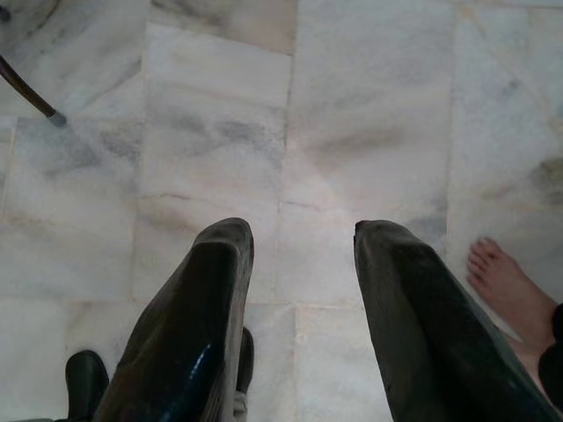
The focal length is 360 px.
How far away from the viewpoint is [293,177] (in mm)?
686

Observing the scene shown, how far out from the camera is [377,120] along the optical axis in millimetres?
702

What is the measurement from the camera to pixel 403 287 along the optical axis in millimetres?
65

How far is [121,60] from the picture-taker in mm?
728

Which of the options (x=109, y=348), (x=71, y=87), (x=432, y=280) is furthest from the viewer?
(x=71, y=87)

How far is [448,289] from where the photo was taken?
6.1cm

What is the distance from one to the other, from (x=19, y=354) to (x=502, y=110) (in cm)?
104.3

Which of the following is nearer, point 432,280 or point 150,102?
point 432,280

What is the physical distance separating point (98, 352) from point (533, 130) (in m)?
0.94

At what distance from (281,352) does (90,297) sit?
0.37m

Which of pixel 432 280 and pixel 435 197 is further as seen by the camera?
pixel 435 197

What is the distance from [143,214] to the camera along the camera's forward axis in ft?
2.24

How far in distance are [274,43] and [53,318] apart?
0.69 metres

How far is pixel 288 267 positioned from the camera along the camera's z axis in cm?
66.1

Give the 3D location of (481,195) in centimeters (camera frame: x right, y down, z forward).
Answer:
(39.6, -2.3, 68.7)

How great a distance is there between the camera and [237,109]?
0.71m

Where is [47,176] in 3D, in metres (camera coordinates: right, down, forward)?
(-0.459, -0.062, 0.698)

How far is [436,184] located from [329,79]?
0.30 m

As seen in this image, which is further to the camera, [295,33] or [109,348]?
[295,33]

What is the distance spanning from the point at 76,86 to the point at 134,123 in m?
0.15

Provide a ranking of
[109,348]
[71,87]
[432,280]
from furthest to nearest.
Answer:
[71,87] > [109,348] > [432,280]

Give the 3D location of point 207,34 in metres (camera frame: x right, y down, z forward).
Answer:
(-0.150, -0.358, 0.730)

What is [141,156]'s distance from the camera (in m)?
0.70
